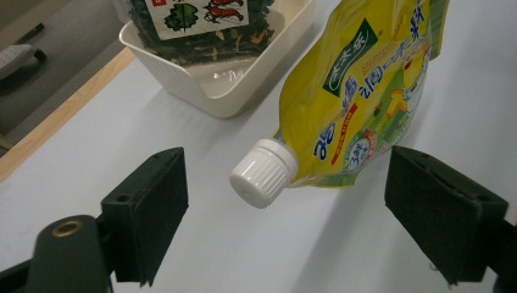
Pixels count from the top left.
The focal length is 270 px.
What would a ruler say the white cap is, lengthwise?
1.0 inches
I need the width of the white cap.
0.7 inches
